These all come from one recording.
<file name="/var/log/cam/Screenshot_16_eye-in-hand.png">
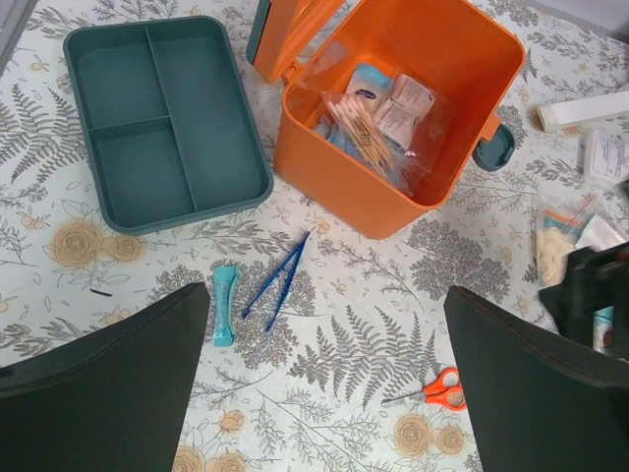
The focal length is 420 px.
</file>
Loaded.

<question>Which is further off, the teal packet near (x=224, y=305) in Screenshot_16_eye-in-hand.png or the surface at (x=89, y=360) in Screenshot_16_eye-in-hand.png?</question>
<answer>The teal packet near (x=224, y=305) in Screenshot_16_eye-in-hand.png.</answer>
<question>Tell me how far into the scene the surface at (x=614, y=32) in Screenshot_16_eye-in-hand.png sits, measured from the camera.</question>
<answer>About 0.615 m.</answer>
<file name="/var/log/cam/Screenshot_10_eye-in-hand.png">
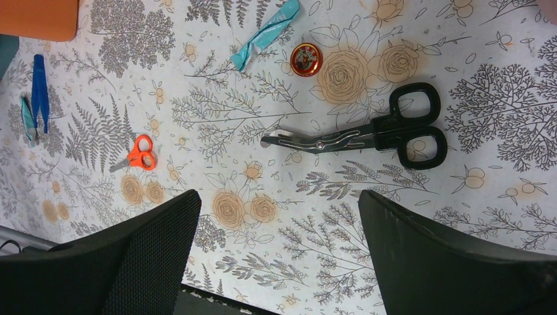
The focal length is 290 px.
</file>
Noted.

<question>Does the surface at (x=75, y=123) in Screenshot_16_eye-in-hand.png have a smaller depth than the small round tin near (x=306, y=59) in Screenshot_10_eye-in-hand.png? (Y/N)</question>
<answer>N.</answer>
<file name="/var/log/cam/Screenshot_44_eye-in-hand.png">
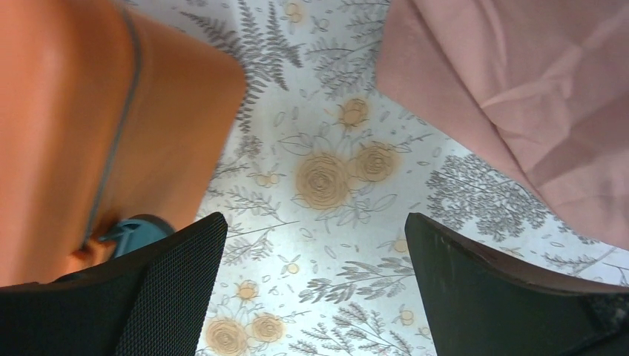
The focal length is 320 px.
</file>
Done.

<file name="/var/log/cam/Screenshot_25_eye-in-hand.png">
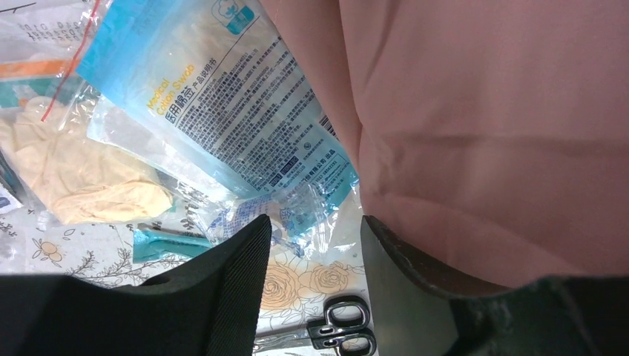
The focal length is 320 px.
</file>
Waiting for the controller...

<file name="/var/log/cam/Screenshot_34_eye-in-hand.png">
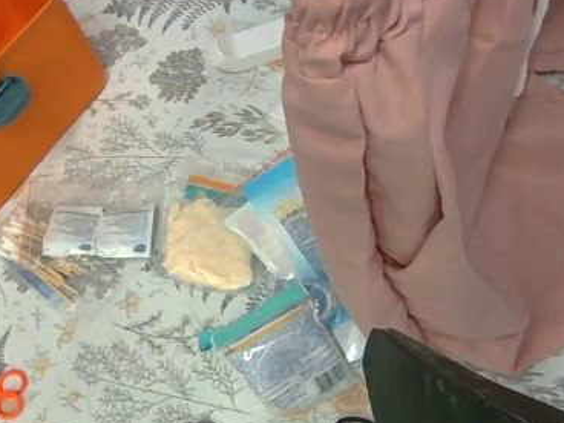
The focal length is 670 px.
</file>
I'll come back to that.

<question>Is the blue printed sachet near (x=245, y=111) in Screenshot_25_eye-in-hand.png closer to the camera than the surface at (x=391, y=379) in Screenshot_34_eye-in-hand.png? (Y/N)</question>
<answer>N.</answer>
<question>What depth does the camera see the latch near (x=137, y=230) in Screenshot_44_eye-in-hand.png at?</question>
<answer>About 0.143 m.</answer>
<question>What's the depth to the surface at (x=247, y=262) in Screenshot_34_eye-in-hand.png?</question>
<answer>About 0.537 m.</answer>
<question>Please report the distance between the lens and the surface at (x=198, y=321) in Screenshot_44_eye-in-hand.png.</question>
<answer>About 0.118 m.</answer>
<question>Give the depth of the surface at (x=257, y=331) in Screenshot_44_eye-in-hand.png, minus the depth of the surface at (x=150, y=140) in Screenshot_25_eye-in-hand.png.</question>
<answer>0.107 m.</answer>
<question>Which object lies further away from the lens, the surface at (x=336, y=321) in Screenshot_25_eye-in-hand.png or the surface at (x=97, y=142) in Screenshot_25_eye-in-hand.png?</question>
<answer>The surface at (x=336, y=321) in Screenshot_25_eye-in-hand.png.</answer>
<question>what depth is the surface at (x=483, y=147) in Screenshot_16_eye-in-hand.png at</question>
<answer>About 0.373 m.</answer>
